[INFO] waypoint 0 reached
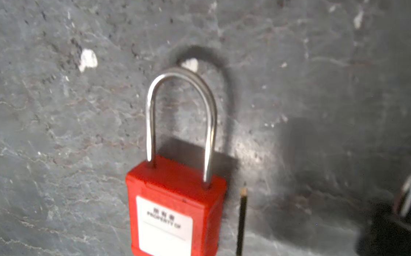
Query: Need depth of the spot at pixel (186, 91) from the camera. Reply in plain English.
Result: The spot at pixel (186, 91) appears at a camera distance of 10.2 centimeters.
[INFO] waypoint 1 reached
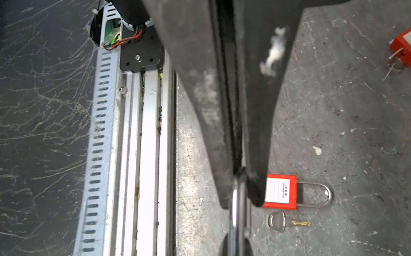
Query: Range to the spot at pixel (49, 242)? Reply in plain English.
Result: The camera is separated from the spot at pixel (49, 242) by 35.8 centimeters.
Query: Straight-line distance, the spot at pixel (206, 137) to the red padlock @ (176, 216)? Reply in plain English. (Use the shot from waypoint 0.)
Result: The direct distance between the spot at pixel (206, 137) and the red padlock @ (176, 216) works out to 3.2 centimeters.
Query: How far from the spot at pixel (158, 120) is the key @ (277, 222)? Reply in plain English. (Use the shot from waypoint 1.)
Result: As the crow flies, the key @ (277, 222) to the spot at pixel (158, 120) is 22.2 centimeters.
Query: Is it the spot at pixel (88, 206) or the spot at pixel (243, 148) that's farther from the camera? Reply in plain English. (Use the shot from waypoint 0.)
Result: Of the spot at pixel (88, 206) and the spot at pixel (243, 148), the one with the larger depth is the spot at pixel (88, 206).
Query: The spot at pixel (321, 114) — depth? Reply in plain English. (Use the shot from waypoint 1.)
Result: The spot at pixel (321, 114) is at a depth of 31.9 centimeters.
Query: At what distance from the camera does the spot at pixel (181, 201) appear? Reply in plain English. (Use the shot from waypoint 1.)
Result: The spot at pixel (181, 201) appears at a camera distance of 32.9 centimeters.
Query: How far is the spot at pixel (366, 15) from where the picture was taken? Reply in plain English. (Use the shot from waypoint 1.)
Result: From the look of it, the spot at pixel (366, 15) is 35.1 centimeters from the camera.
